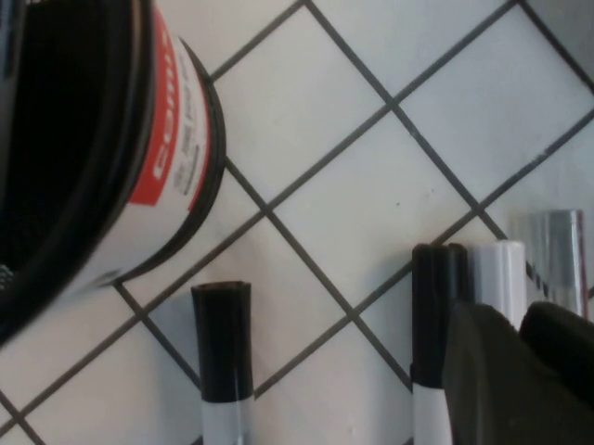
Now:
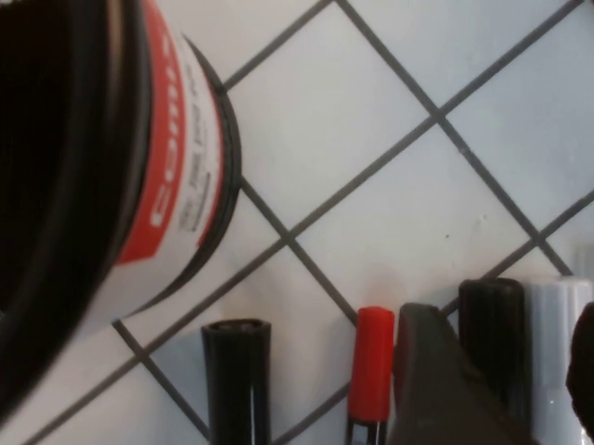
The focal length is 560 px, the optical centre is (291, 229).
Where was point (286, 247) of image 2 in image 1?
[265, 217]
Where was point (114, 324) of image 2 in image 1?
[117, 287]
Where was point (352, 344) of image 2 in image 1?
[322, 301]
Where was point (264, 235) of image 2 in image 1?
[246, 207]
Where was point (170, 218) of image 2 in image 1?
[167, 175]
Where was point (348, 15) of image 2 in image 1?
[315, 18]
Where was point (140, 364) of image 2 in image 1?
[140, 322]
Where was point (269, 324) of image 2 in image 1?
[249, 284]
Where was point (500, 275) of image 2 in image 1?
[447, 241]
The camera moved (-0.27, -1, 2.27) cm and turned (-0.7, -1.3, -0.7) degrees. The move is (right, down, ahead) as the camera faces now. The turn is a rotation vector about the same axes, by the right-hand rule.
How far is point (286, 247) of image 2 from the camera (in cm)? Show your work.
Match in image 1: (265, 217)
Lens distortion: small
Corrected for the turn = (265, 217) rotated by (0.7, 1.3, 0.7) degrees = (278, 210)
Shift in y = 210 - 247 = -37 px
Pixels from centre = 210 - 229 = -19 px
Depth = (focal length * move down - pixels from centre * move ahead) / shift = (560 * (-1) - (-19) * 2.27) / (-37) = (-560 - (-43.13)) / (-37) = -516.87 / (-37) = 14.0 cm
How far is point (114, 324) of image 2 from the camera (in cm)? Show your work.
Match in image 1: (117, 287)
Lens distortion: small
Corrected for the turn = (117, 287) rotated by (0.7, 1.3, 0.7) degrees = (130, 278)
Shift in y = 278 - 324 = -46 px
Pixels from centre = 278 - 229 = 49 px
Depth = (focal length * move down - pixels from centre * move ahead) / shift = (560 * (-1) - 49 * 2.27) / (-46) = (-560 - 111.23) / (-46) = -671.23 / (-46) = 14.6 cm
